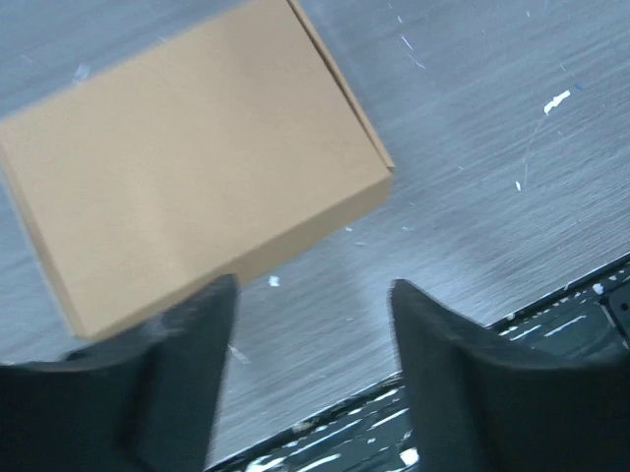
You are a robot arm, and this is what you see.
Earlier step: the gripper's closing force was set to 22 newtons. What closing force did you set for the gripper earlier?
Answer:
The closing force was set to 22 newtons.
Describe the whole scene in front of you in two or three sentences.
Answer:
A plain brown cardboard box lies at an angle on a scuffed grey surface marked with small pale flecks and scratches. Two dark, blurry gripper fingers reach in from the bottom of the view. At the lower right, the grey surface ends at a dark, glossy area with bright reflections.
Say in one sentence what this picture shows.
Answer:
The picture shows a closed cardboard box on a worn grey surface, seen from above past two dark gripper fingers.
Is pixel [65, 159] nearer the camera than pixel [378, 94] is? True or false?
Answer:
True
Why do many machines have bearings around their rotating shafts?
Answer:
Bearings support the shaft and reduce friction so that it can turn smoothly.
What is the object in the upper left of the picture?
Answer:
It is a flat, plain brown cardboard box.
